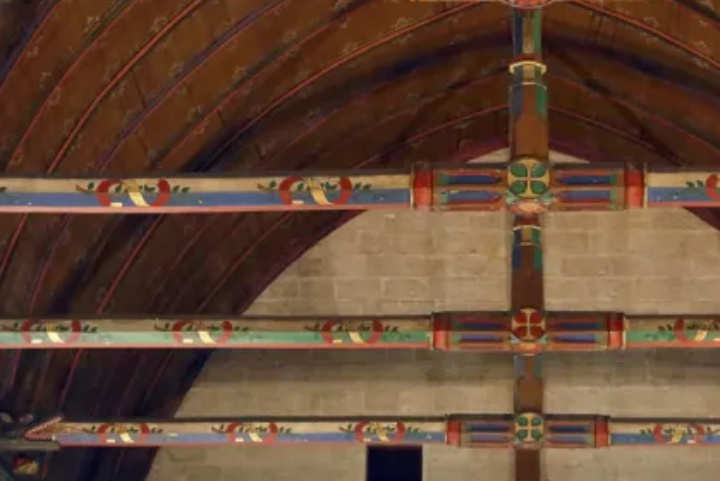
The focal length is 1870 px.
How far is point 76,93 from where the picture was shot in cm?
1949

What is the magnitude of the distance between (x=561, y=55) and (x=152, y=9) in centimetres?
696

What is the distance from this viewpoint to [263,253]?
26167 millimetres

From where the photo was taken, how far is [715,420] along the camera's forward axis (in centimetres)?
2030

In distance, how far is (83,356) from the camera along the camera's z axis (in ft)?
75.4

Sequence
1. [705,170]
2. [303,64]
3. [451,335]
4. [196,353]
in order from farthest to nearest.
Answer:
[196,353]
[303,64]
[451,335]
[705,170]

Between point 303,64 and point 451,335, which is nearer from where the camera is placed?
point 451,335

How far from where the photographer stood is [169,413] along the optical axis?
85.8ft

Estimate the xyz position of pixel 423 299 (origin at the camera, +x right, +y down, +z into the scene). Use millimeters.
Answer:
(896, 835, 26338)

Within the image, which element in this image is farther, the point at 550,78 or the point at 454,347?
the point at 550,78

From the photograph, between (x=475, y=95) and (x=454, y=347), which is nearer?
(x=454, y=347)

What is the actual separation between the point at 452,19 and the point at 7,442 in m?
7.61

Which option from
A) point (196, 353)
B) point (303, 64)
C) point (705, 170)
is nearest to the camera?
point (705, 170)

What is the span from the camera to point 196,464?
2628 centimetres

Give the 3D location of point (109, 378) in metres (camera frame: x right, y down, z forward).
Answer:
(-3.14, 1.74, 23.92)

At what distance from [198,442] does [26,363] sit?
219 centimetres

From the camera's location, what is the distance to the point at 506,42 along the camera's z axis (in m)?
24.6

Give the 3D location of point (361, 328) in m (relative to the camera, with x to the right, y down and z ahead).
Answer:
(0.02, 0.87, 18.46)

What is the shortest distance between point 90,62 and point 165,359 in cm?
726

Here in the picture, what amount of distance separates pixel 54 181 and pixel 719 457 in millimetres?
12916

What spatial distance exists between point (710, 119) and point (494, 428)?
5.85 m

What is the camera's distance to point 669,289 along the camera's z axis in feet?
85.7

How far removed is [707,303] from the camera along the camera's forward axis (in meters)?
26.0
